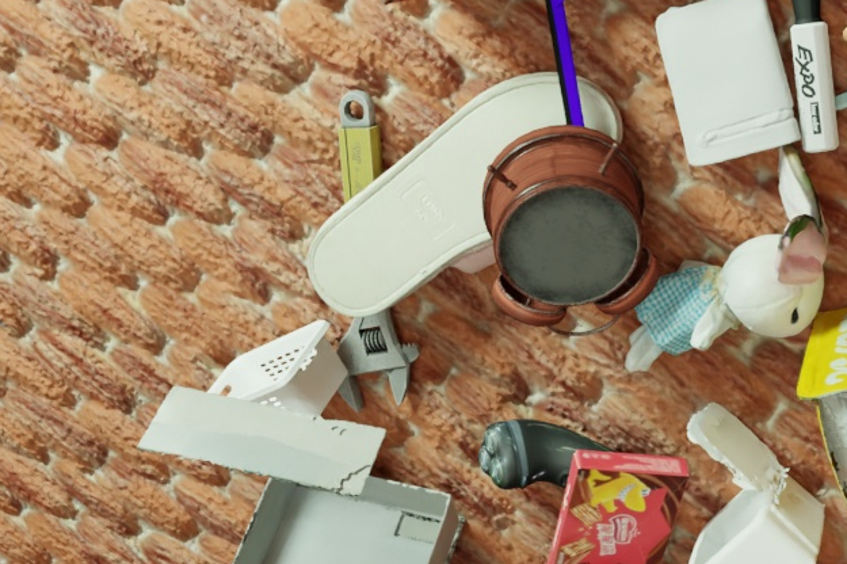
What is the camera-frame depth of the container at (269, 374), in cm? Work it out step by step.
Edges: (212, 395), (330, 341)
Real size across the view: about 10.7 cm
Size in pixels = sqrt((330 - 212)^2 + (395 - 341)^2) = 130 px
Focal length: about 1240 px
Distance = focal length * real size / size in pixels = 1240 * 10.7 / 130 = 102.1 cm
